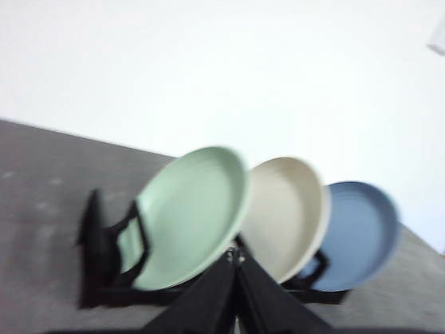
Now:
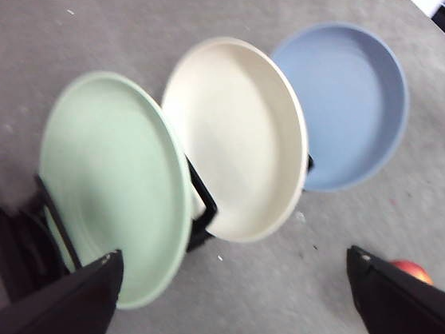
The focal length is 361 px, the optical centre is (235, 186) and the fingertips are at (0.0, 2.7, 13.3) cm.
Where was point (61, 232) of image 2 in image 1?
[141, 232]
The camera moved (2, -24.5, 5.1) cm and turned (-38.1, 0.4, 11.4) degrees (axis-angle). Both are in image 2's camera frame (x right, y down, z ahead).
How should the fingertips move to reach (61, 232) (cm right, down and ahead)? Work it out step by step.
In image 1: (141, 232)
Lens distortion: small
With the camera's turn undone = (141, 232) rotated by (38.1, -0.4, -11.4) degrees = (111, -5)
Disparity in y = -5 - 232 = -237 px
Pixels from centre = -5 - 186 = -191 px
Depth = (focal length × move down - pixels from centre × move ahead) / disparity = (361 × (-24.5) - (-191) × 5.1) / (-237) = (-8844.5 - (-974.1)) / (-237) = -7870.4 / (-237) = 33.2 cm
Right of the camera = (x - centre x) × depth / focal length = (61 - 235) × 33.2 / 361 = -16.0 cm
Down from the camera = (y - centre y) × depth / focal length = (232 - 186) × 33.2 / 361 = 4.2 cm
From the fingertips = (right, down, depth) - fingertips = (-16.0, 4.2, 33.2) - (0.0, 2.7, 13.3) = (-16.0, 1.5, 19.9) cm
Is that point where the fingertips would close? no
